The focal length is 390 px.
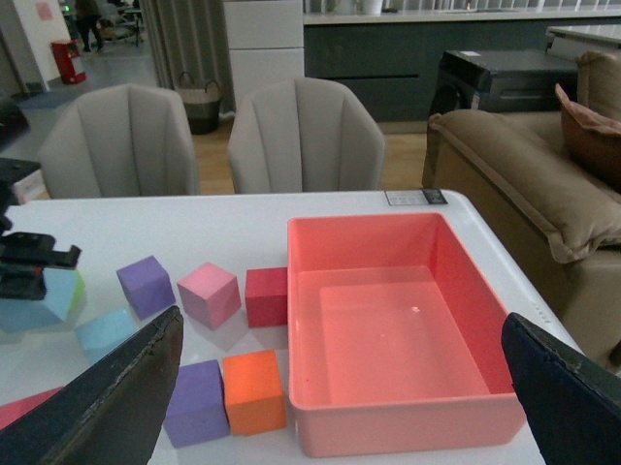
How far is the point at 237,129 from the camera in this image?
1019 mm

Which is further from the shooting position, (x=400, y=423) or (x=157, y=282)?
(x=157, y=282)

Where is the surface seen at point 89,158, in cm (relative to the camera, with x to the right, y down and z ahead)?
(-66.5, -23.8, 115.4)

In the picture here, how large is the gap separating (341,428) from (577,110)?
135.6 cm

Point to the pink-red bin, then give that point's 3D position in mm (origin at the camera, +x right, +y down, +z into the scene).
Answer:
[408, 426], at (94, 183, 370)

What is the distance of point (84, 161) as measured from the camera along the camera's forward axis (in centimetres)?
114.5

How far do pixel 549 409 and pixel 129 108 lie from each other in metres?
1.25

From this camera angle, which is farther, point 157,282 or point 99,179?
point 99,179

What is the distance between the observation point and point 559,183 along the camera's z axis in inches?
40.90

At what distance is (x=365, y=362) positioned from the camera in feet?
1.65

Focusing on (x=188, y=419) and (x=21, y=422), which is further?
(x=188, y=419)

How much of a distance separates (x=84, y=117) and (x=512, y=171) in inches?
50.57

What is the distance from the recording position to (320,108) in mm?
1067

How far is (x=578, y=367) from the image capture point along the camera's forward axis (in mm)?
77

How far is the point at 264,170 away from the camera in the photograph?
1.10 m

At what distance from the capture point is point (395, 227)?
0.62 metres

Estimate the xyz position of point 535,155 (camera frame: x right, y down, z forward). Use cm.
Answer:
(69.7, -25.5, 119.2)

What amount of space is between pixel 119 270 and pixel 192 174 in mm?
580
